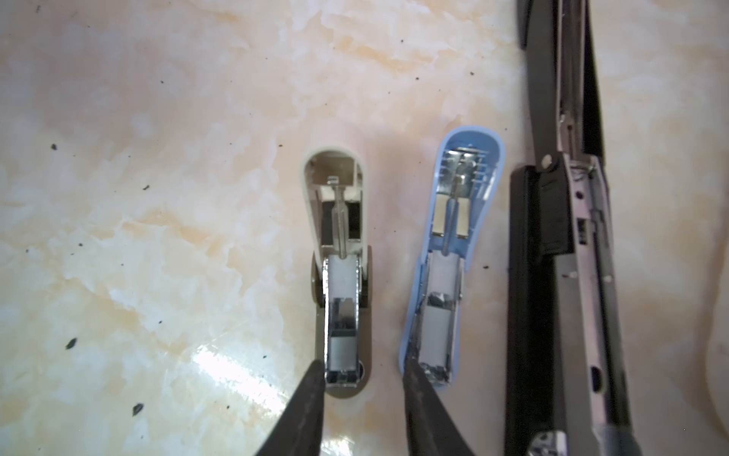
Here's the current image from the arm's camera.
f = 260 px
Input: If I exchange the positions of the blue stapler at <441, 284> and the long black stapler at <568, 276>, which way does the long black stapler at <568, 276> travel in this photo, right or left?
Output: left
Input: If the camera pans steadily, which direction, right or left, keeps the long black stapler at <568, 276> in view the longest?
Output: right
